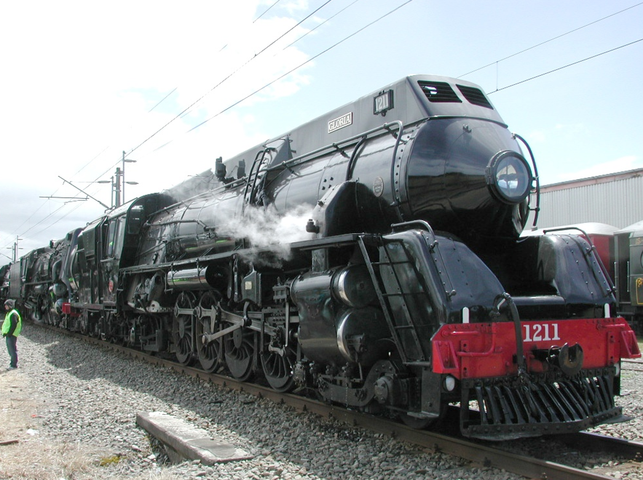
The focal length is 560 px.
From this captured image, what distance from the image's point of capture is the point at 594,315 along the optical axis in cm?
529

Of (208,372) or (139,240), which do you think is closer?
(208,372)

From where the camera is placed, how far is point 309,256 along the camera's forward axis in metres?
6.18

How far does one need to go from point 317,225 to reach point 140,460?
276cm

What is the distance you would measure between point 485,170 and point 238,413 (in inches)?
152

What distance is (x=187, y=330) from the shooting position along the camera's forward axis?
9.34 m

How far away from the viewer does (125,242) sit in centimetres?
1130

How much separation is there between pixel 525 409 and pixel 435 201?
1.97 metres

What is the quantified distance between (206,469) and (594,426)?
317 cm

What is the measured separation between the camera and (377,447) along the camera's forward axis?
4957mm

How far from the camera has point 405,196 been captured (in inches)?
207

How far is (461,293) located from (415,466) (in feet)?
4.63

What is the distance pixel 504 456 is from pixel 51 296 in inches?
727

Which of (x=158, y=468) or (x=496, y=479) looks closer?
(x=496, y=479)

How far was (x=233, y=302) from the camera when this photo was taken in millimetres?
7840

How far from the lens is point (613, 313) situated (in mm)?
5355

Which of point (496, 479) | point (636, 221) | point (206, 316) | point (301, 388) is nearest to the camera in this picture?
point (496, 479)

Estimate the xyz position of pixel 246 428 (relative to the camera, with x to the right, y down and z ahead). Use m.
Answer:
(-0.79, 1.97, 5.93)

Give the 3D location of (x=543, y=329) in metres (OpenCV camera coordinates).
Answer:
(1.87, 0.75, 4.75)

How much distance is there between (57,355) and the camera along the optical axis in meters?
13.2

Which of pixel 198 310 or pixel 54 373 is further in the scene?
pixel 54 373

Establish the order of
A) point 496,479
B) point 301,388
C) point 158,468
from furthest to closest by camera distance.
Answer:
point 301,388 → point 158,468 → point 496,479

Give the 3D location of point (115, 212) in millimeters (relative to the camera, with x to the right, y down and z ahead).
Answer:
(-4481, -596, 12312)
